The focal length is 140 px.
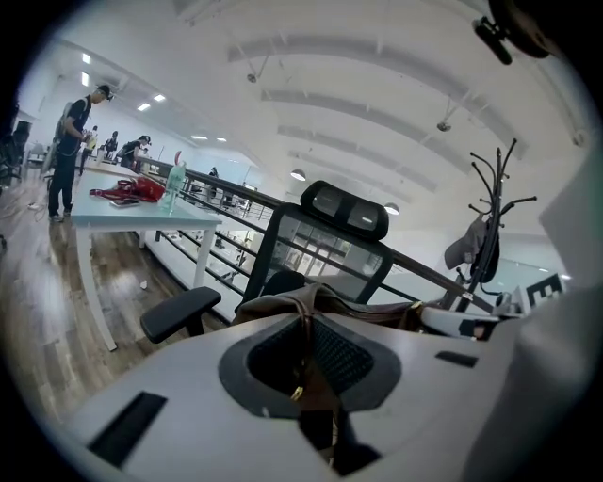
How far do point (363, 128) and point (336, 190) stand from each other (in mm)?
3520

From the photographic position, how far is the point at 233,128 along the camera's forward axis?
2.751 m

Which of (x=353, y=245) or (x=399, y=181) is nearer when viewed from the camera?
(x=353, y=245)

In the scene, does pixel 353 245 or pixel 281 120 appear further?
pixel 281 120

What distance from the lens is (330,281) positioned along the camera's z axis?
527 millimetres

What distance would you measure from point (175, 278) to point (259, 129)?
14.086 ft

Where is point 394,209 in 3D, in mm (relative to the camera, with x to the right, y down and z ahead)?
(2567, -889, 3542)

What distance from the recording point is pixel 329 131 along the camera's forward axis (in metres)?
3.314

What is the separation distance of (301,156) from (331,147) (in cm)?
122.5

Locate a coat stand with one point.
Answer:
[491, 234]

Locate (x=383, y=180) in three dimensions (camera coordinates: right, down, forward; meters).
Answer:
(2.687, -2.022, 4.129)

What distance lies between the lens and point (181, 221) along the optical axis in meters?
0.583

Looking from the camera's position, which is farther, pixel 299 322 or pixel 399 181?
pixel 399 181

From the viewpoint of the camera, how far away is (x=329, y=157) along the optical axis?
4.359m

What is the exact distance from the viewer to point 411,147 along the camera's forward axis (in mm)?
2451

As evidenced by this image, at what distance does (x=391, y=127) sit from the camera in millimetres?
2280

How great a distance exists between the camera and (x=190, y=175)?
1.033 m

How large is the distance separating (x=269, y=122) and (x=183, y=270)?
453.5cm
